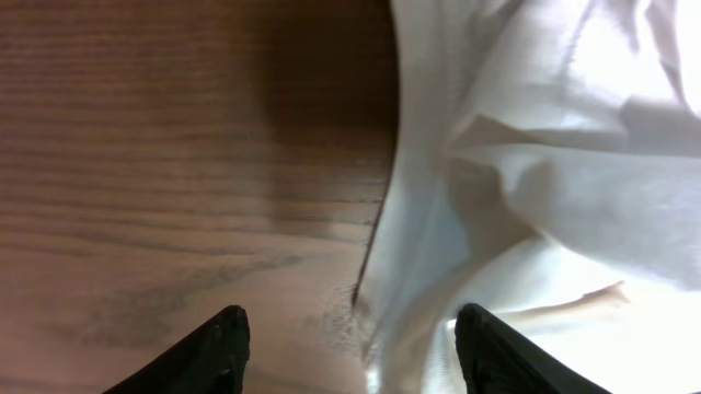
Which ways, and how much each, should the gripper shift so its fingertips land on the white cloth at column 543, row 203 in cm? Answer in a sentence.
The white cloth at column 543, row 203 is 7.1 centimeters to the right, 1.3 centimeters up and 4.5 centimeters forward.

